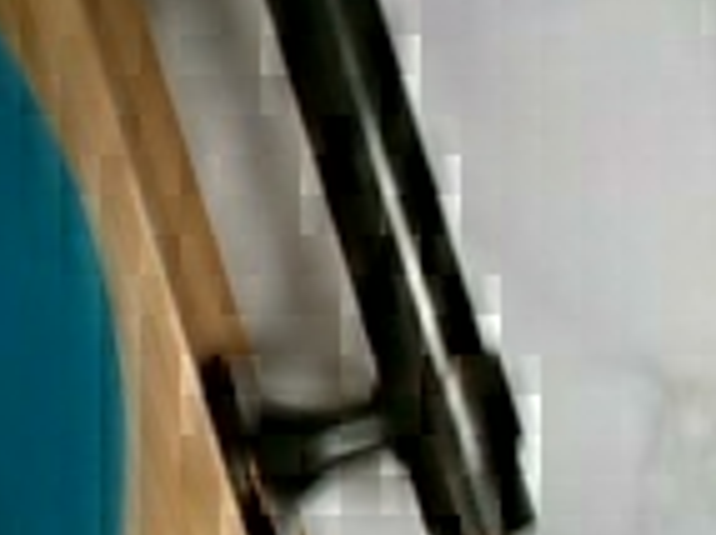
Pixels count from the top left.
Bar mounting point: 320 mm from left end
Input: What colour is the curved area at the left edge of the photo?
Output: Teal blue.
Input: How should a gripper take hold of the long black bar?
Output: Close the fingers around its straight part from opposite sides, without scraping the wood beside it.
Input: What distance separates the spot at x=663, y=387 from the camera? Answer in centimeters. Answer in a sentence.
Output: Its depth is about 39.2 centimetres.
Input: Of the two, the spot at x=162, y=437 and the spot at x=393, y=17, which one is farther back? Answer in a sentence.
Output: The spot at x=393, y=17 is deeper.
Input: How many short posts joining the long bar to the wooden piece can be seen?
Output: One.
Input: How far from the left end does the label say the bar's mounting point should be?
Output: The label says it should be 320 mm from the left end.
